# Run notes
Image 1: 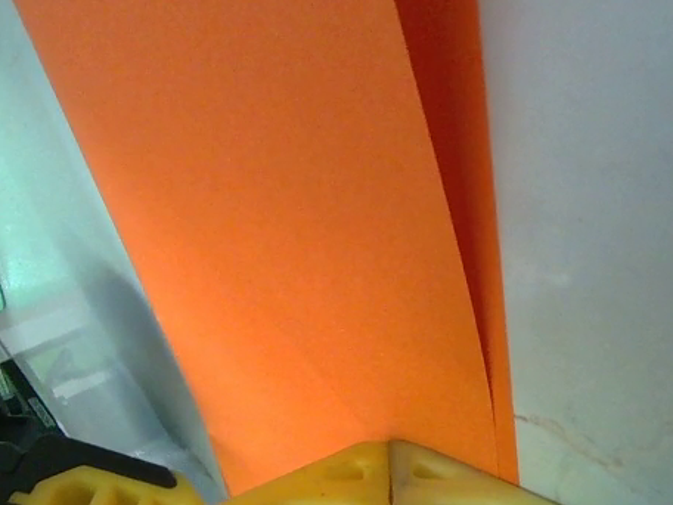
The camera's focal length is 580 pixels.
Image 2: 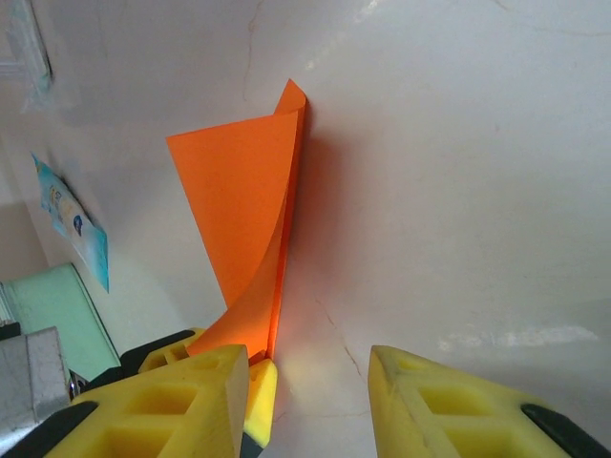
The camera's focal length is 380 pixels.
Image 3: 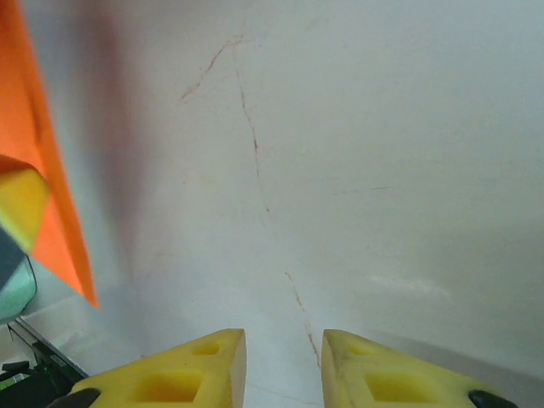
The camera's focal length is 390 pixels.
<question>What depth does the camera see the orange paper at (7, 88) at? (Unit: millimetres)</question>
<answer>About 185 millimetres.</answer>
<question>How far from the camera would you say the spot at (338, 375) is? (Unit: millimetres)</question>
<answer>Somewhere near 70 millimetres.</answer>
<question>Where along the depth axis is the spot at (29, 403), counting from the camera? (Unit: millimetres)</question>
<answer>Depth: 412 millimetres.</answer>
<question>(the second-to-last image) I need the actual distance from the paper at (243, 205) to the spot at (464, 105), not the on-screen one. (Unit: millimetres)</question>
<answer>Around 105 millimetres, point to point.</answer>
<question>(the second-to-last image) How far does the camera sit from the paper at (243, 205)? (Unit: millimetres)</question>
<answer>It's roughly 175 millimetres from the lens.</answer>
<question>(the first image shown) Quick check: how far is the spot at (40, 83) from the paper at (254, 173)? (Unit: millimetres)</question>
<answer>Roughly 117 millimetres.</answer>
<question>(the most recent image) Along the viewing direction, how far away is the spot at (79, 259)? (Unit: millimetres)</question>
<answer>217 millimetres.</answer>
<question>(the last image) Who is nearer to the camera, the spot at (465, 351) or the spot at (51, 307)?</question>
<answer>The spot at (465, 351) is closer.</answer>
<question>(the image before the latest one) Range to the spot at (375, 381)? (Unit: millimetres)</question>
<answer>Around 85 millimetres.</answer>
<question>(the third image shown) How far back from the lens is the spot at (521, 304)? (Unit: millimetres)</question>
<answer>About 88 millimetres.</answer>
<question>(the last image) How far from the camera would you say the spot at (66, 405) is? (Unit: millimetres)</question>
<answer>Estimated at 61 millimetres.</answer>
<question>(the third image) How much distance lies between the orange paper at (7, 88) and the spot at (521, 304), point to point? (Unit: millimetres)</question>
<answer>Around 220 millimetres.</answer>
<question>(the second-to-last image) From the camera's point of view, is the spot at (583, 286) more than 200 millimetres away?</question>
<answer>no</answer>
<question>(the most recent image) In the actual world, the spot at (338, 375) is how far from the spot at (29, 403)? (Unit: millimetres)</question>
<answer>~471 millimetres</answer>
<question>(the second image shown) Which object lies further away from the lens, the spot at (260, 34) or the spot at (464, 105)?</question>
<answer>The spot at (260, 34) is further.</answer>
